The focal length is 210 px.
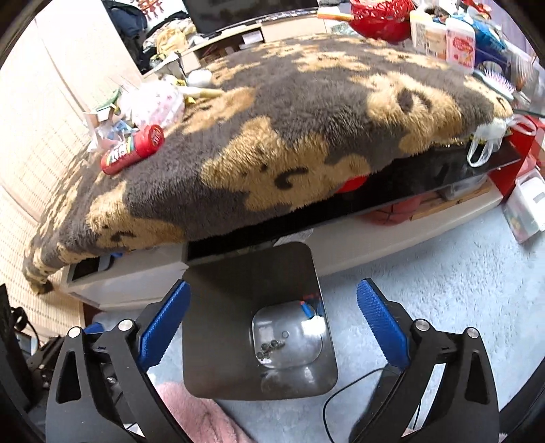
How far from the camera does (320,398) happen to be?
0.319 meters

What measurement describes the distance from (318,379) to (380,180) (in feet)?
0.990

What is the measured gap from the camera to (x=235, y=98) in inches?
7.76

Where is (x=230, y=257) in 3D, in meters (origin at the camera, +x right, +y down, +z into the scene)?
(-0.065, 0.051, 0.318)

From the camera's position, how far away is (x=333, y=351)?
18.9 cm

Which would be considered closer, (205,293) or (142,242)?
(142,242)

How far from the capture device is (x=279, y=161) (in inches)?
6.24

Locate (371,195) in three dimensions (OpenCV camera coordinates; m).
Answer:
(0.156, -0.044, 0.301)

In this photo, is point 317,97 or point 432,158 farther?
point 432,158

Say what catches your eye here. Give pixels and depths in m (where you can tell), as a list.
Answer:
- grey-and-tan fleece blanket (307, 136): 0.147 m
- pale carpet (460, 290)
- dart (307, 309)
- dark bin (218, 327)
- metal caps (271, 347)
- red candy tube (135, 150): 0.177 m

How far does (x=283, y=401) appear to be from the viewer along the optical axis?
0.332 meters

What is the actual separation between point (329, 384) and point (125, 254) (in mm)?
425

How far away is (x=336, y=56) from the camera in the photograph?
22.0cm

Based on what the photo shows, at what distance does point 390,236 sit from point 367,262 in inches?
3.27

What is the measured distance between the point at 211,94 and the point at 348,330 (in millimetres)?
493

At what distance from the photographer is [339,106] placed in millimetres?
139

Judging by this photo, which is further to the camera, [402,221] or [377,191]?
[402,221]

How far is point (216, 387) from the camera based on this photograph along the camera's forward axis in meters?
0.195
